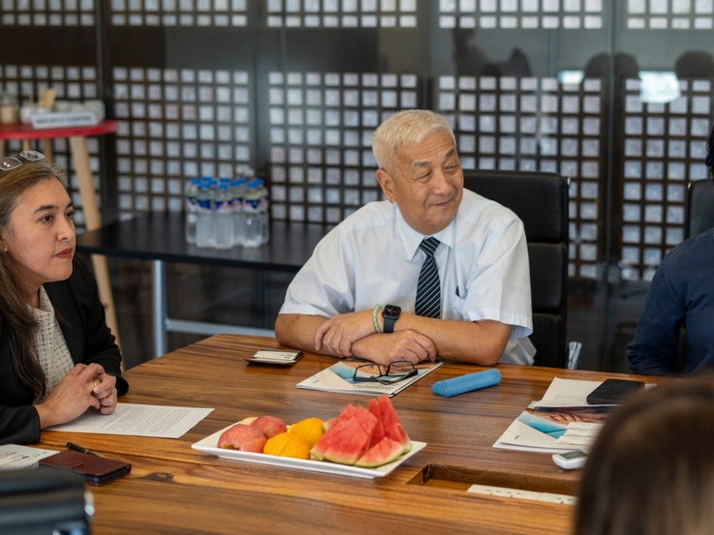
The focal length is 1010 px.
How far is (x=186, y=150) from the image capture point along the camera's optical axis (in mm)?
4599

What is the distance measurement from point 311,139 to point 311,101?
0.17m

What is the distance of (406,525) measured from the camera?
1.45 m

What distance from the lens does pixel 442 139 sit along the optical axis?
2.50 meters

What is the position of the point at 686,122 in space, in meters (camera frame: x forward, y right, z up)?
(3.87, 1.27, 0.56)

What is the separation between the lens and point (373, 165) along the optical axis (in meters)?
4.31

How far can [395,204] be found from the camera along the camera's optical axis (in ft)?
8.59

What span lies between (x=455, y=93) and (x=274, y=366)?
6.99 ft

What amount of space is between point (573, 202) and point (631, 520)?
347 cm

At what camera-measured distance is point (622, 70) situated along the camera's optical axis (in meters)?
3.90

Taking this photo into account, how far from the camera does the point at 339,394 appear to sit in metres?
2.09

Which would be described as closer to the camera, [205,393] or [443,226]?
[205,393]

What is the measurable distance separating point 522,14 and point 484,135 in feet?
1.64

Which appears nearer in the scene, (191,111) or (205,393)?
(205,393)

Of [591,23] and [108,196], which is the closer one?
[591,23]

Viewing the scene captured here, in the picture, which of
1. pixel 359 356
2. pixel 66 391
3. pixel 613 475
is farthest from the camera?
pixel 359 356

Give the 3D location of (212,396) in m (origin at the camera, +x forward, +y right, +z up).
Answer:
(2.09, -0.30, -0.26)

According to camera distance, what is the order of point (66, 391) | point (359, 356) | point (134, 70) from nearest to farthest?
1. point (66, 391)
2. point (359, 356)
3. point (134, 70)

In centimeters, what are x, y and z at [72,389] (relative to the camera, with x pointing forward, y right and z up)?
(193, -54, -23)

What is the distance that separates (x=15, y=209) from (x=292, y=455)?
85 cm

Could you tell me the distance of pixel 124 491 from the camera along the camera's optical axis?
1.59 meters

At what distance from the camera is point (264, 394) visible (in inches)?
82.4

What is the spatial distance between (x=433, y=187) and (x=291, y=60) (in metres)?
2.08
